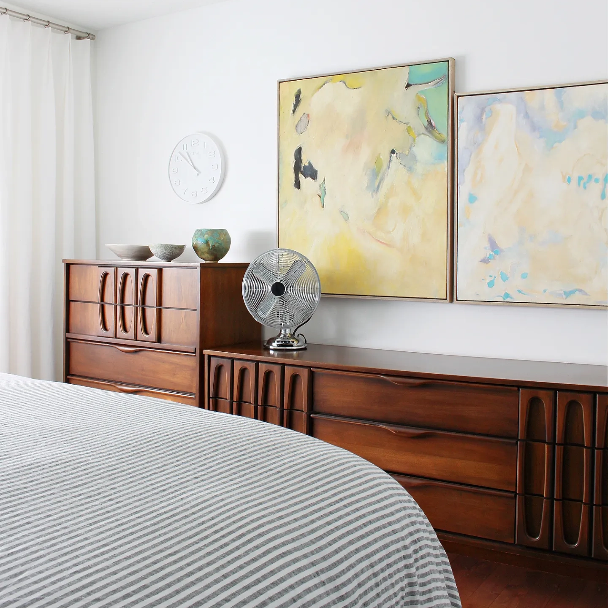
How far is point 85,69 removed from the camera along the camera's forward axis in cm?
387

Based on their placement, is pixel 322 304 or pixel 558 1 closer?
pixel 558 1

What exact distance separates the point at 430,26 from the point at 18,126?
230 cm

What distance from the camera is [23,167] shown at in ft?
11.7

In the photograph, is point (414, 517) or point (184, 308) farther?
point (184, 308)

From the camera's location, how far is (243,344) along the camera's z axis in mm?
3102

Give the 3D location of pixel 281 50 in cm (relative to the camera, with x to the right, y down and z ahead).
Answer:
(-11, -129, 321)

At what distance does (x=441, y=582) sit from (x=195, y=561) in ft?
1.69

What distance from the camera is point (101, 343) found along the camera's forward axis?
11.0ft

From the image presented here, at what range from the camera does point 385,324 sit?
9.74 ft

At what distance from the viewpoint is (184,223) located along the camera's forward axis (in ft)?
11.8

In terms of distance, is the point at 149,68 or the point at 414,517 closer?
the point at 414,517

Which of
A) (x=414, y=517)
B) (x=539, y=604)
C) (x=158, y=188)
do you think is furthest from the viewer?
(x=158, y=188)

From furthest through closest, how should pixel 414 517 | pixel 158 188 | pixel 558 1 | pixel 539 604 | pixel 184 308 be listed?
pixel 158 188 → pixel 184 308 → pixel 558 1 → pixel 539 604 → pixel 414 517

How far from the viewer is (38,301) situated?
3701 millimetres

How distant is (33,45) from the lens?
3.63 meters

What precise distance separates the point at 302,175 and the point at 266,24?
33.2 inches

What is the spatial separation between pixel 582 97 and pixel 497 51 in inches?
16.6

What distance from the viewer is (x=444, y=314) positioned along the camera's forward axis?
2.82 metres

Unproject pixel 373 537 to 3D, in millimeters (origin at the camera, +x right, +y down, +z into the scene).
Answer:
(112, 373, 1006)

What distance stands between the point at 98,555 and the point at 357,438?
181 cm

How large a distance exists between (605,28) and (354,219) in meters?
1.26

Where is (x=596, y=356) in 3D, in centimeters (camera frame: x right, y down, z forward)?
(117, 21, 251)
